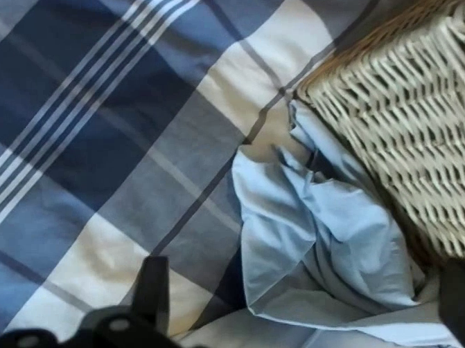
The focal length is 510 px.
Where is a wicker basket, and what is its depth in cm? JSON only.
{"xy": [460, 99], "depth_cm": 40.9}
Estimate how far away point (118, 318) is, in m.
0.116
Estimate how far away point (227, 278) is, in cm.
54.6
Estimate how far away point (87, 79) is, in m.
0.463
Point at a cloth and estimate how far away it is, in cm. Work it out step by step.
Position in the image: (333, 278)
Edge pixels: (249, 306), (390, 213)
Size in pixels = √((390 - 249)² + (306 - 213)²) = 169 px
True size ≈ 17.6 cm
Depth = focal length × true size / size in pixels = 510 × 17.6 / 169 = 53.1 cm
